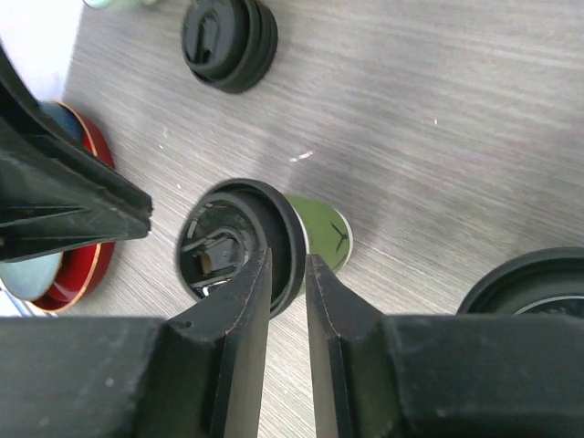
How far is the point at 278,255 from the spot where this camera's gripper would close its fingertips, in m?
0.039

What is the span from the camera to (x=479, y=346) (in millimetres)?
33

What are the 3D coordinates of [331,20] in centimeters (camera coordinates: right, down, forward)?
(3.2, -16.7, 29.9)

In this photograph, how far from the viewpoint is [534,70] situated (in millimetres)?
226

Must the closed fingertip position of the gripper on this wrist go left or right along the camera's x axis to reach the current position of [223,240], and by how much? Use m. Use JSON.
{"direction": "left", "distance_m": 0.037}

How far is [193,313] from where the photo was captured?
83 millimetres

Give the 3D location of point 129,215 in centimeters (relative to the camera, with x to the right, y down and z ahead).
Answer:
(-9.4, -0.2, 20.3)

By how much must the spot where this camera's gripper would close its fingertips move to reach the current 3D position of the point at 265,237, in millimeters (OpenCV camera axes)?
(-11, -8, 34)

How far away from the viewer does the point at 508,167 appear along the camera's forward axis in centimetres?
23.4

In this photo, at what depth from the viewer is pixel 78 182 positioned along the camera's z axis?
184 millimetres

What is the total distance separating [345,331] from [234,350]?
2.2 centimetres

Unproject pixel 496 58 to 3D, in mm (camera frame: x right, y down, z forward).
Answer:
(136, -107, 237)

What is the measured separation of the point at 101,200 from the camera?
0.192 metres

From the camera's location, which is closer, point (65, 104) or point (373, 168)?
point (373, 168)

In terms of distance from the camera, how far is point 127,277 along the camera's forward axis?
17.74 inches

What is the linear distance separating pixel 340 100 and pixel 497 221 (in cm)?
15.1

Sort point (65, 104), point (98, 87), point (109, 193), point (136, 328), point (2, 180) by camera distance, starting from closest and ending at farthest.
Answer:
point (136, 328) → point (2, 180) → point (109, 193) → point (98, 87) → point (65, 104)

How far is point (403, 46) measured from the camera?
10.56 inches

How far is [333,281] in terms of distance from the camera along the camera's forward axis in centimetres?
10.7

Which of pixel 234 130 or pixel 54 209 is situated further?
pixel 234 130

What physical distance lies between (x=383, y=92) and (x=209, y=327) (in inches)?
9.95

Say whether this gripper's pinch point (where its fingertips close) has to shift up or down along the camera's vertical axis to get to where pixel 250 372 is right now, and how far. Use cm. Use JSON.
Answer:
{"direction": "down", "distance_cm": 1.9}

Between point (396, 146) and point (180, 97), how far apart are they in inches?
9.95

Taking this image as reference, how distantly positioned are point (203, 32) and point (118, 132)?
0.206m

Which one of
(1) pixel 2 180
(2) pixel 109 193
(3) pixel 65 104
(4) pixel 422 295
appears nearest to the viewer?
(1) pixel 2 180

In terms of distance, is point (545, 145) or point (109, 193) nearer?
point (109, 193)

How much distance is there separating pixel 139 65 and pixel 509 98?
403 mm
